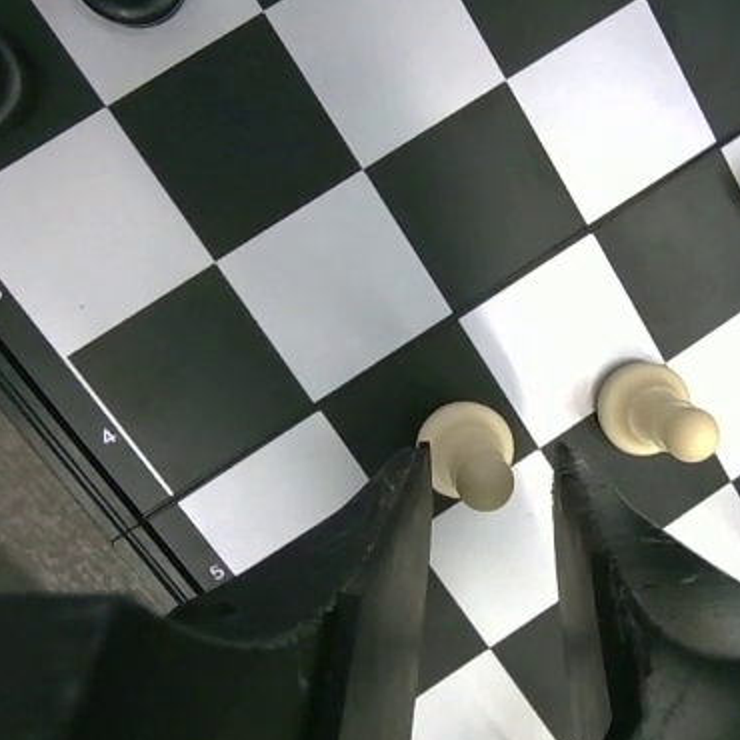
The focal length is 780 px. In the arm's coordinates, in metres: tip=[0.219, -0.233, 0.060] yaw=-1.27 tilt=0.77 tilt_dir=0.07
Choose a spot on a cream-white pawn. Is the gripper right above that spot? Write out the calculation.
Cream-white pawn: at (649, 417)
Going straight down, the gripper lands at: (489, 467)
Error right in the image ≈ 0.036 m
Error up in the image ≈ 0.007 m
Image right, in the arm's axes = (cos(yaw), sin(yaw)) = (cos(-1.27), sin(-1.27)) = (0.296, -0.955)
Image up, in the arm's axes = (-sin(yaw), cos(yaw)) = (0.955, 0.296)
Move = error right · image right + error up · image up = 0.036 · (0.296, -0.955) + 0.007 · (0.955, 0.296) = (0.017, -0.032) m
Target = tip + move = (0.219, -0.233) + (0.017, -0.032) = (0.236, -0.265) m
Distance to move = √(0.017² + (-0.032)²) = 0.036 m
Lined up (within 0.02 m)? 0.036 ≥ 0.02, so no
